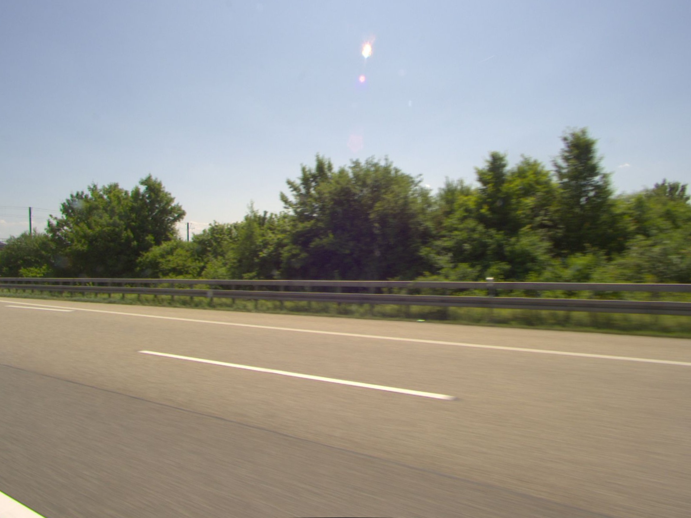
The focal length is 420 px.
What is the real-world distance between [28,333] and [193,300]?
28.1ft

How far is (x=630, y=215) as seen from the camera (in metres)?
17.3

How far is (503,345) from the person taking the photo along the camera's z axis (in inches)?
349

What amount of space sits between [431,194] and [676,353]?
13.0m

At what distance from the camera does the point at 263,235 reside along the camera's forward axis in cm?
2259

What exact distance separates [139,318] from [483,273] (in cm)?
1256

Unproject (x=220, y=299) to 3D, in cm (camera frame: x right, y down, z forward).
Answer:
(-539, 167, 1814)

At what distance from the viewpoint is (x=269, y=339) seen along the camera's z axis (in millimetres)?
9609

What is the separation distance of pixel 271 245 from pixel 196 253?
23.0 ft

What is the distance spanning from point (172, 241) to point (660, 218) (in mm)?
27771

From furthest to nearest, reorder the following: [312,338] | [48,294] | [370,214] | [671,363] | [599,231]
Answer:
[48,294] → [370,214] → [599,231] → [312,338] → [671,363]

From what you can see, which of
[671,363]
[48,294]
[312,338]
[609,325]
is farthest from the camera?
[48,294]

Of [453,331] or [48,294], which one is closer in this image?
[453,331]

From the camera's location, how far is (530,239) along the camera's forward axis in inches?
658

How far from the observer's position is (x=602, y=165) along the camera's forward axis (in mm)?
17047

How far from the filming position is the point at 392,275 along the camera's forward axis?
18.7 metres

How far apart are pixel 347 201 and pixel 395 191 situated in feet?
9.53

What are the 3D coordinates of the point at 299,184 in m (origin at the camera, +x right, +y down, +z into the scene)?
(-2.33, -3.56, 21.16)

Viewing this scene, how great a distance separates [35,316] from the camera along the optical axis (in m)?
14.7

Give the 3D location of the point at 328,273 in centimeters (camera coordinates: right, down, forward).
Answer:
(-75, 61, 1925)

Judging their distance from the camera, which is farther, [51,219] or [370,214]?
[51,219]

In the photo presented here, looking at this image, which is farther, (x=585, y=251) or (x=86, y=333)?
(x=585, y=251)

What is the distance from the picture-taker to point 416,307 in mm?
14854
